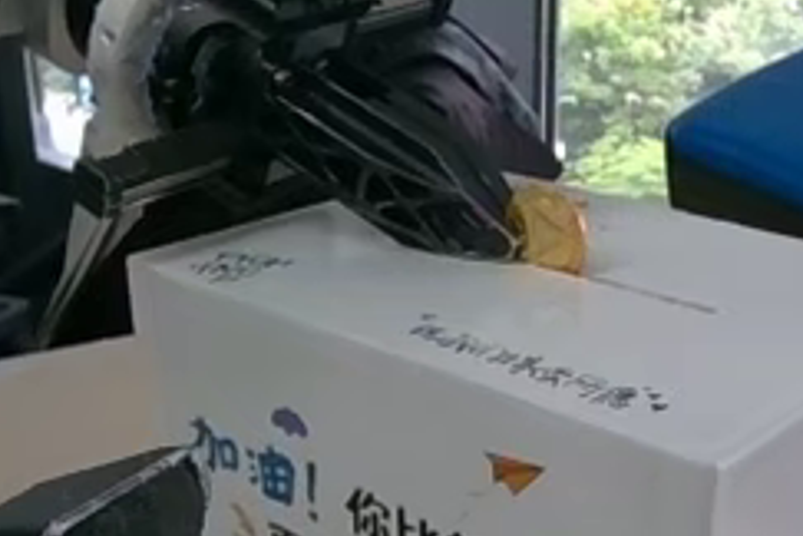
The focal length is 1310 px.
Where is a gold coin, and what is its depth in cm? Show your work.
Position in the image: (546, 220)
Endpoints: (548, 186), (548, 269)
Apparent span = 269 - 186 = 83 px
Physical span ≈ 1.9 cm
Depth = focal length × physical span / apparent span = 1310 × 1.9 / 83 = 30.0 cm
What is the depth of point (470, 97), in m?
0.311
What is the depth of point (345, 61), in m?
0.304
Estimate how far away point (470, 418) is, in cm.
24.3
